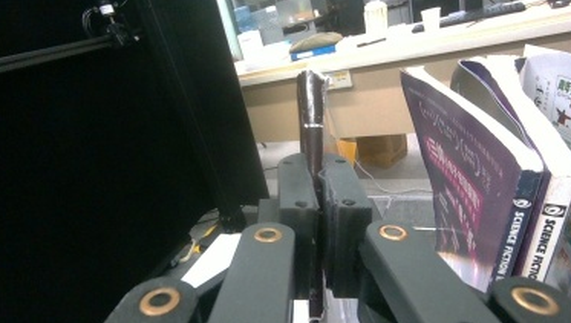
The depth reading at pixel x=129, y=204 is 1.35 m.
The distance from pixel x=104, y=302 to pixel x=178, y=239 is 0.42 m.
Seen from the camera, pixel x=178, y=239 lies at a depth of 1.60 m.
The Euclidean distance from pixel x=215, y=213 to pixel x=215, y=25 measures 0.98 m.
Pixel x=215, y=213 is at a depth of 1.81 m.
